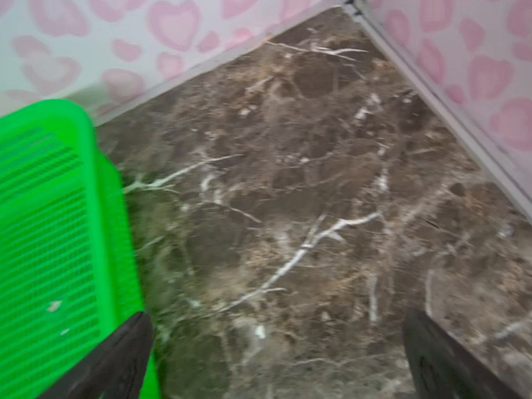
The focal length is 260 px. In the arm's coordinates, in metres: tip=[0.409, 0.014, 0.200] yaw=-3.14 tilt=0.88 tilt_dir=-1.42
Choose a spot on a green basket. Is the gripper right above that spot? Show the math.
Green basket: pixel (27, 115)
Going straight down, the gripper lands at: (305, 306)
Gap right in the image ≈ -0.298 m
Gap up in the image ≈ 0.187 m
Image right, in the arm's axes = (cos(yaw), sin(yaw)) = (cos(-3.14), sin(-3.14)) = (-1.000, -0.002)
Image up, in the arm's axes = (-sin(yaw), cos(yaw)) = (0.002, -1.000)
Move = gap right * image right + gap up * image up = -0.298 * (-1.000, -0.002) + 0.187 * (0.002, -1.000) = (0.298, -0.186) m
New position = tip + move = (0.409, 0.014) + (0.298, -0.186) = (0.707, -0.172) m
Distance to move = sqrt(0.298^2 + (-0.186)^2) = 0.351 m
Lined up (within 0.02 m)? 0.351 >= 0.02, so no
